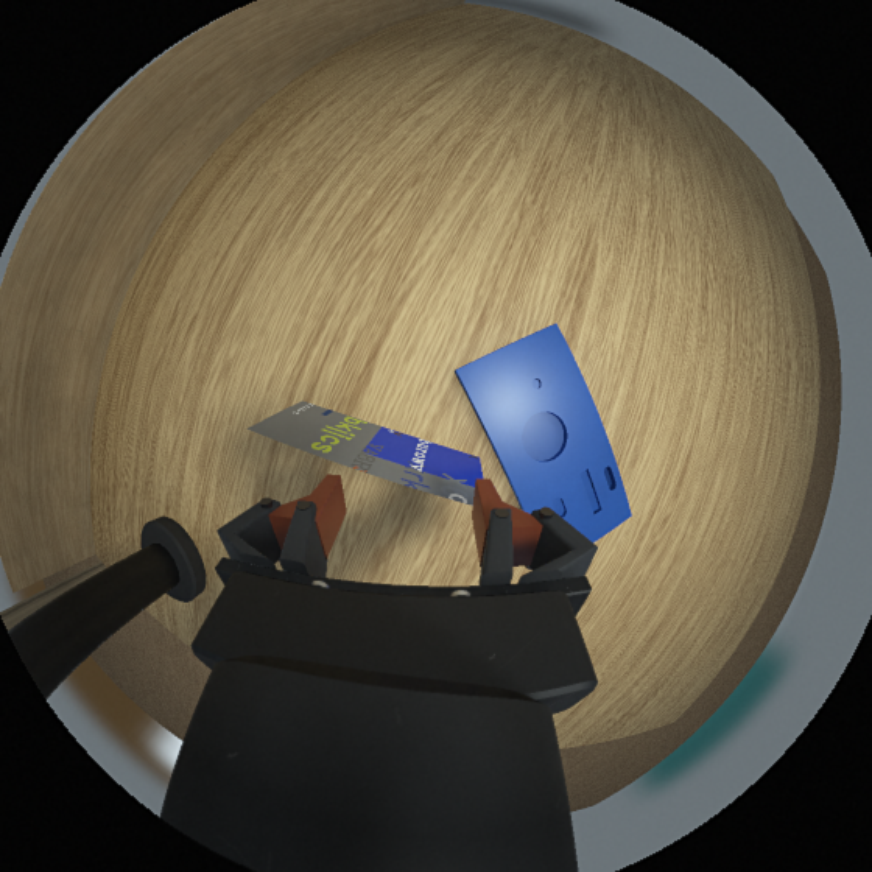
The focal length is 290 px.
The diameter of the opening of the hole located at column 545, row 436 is 3.5 centimetres.
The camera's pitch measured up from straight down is 4°.
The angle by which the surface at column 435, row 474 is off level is 74°.
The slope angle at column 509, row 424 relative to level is 0°.
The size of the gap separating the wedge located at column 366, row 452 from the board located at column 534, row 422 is 1.1 centimetres.
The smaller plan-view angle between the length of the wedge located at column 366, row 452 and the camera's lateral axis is 18°.
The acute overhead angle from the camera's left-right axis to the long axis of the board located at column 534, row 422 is 63°.
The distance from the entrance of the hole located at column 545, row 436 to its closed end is 0.6 centimetres.
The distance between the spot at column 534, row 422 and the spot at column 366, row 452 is 11.5 centimetres.
